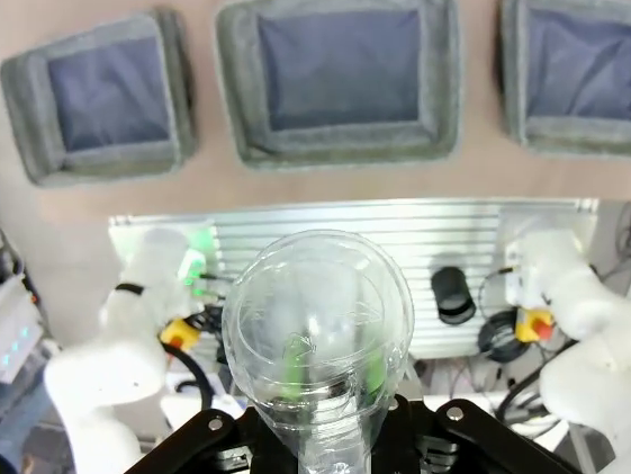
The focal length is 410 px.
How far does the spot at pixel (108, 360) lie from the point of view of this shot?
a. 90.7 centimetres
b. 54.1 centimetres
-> b.
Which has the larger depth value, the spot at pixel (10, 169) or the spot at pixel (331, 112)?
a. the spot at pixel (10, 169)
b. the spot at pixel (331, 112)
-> a.
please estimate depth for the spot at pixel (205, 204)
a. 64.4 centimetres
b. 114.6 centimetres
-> a.
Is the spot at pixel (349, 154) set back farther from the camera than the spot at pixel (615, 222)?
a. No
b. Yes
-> a.
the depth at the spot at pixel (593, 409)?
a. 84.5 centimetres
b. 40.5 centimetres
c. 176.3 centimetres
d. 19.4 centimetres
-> b.
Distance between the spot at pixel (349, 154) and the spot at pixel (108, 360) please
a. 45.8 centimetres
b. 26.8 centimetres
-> a.
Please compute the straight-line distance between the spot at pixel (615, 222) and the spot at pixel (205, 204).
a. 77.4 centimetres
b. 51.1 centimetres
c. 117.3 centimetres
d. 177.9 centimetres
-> d.
